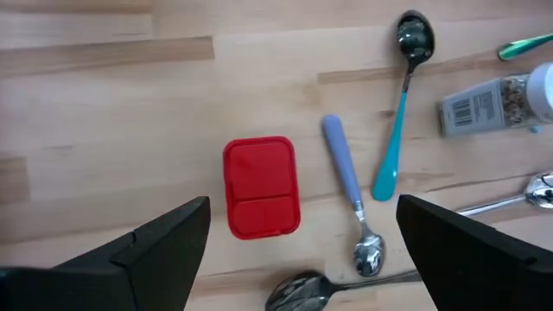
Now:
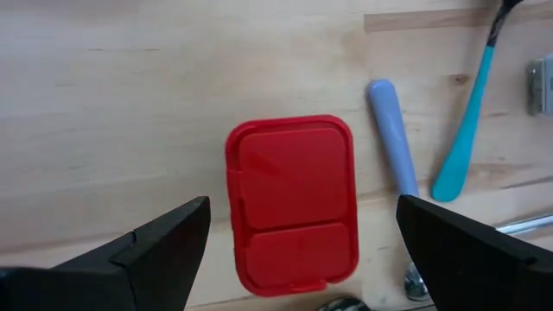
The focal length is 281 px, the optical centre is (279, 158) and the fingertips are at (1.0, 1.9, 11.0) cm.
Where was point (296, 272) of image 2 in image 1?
[263, 225]
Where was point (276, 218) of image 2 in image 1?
[250, 192]
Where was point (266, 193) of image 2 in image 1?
[245, 178]
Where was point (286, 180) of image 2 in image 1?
[256, 171]
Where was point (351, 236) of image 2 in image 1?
[294, 204]
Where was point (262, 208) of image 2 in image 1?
[243, 187]
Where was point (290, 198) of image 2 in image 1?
[258, 181]
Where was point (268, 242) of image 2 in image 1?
[246, 206]
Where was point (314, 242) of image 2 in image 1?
[272, 207]
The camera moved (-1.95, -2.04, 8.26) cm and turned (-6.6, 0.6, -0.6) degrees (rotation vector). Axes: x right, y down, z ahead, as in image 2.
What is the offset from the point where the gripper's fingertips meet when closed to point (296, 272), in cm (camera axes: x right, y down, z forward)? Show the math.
Match in image 1: (263, 225)
Lens distortion: small
Corrected for the turn = (263, 225) rotated by (6.6, -0.6, 0.6) degrees = (260, 191)
Shift in y = 191 - 272 = -81 px
Pixels from centre = 191 - 158 = 33 px
Depth = (focal length * move down - pixels from centre * move ahead) / shift = (281 * (-2.04) - 33 * 8.26) / (-81) = (-573.24 - 272.58) / (-81) = -845.82 / (-81) = 10.4 cm
Right of the camera = (x - centre x) * depth / focal length = (296 - 279) * 10.4 / 281 = 0.6 cm
Down from the camera = (y - centre y) * depth / focal length = (272 - 158) * 10.4 / 281 = 4.2 cm
Offset = (right, down, depth) - fingertips = (0.6, 4.2, 10.4) - (1.0, 1.9, 11.0) = (-0.4, 2.3, -0.6) cm
Is that point where the fingertips would close? no
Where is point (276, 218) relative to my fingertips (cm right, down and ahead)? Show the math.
Match in image 1: (250, 192)
Lens distortion: small
Corrected for the turn = (250, 192) rotated by (6.6, -0.6, 0.6) degrees = (247, 159)
Shift in y = 159 - 218 = -59 px
Pixels from centre = 159 - 158 = 1 px
Depth = (focal length * move down - pixels from centre * move ahead) / shift = (281 * (-2.04) - 1 * 8.26) / (-59) = (-573.24 - 8.26) / (-59) = -581.5 / (-59) = 9.9 cm
Right of the camera = (x - centre x) * depth / focal length = (276 - 279) * 9.9 / 281 = -0.1 cm
Down from the camera = (y - centre y) * depth / focal length = (218 - 158) * 9.9 / 281 = 2.1 cm
Offset = (right, down, depth) - fingertips = (-0.1, 2.1, 9.9) - (1.0, 1.9, 11.0) = (-1.1, 0.2, -1.1) cm
Is that point where the fingertips would close? yes
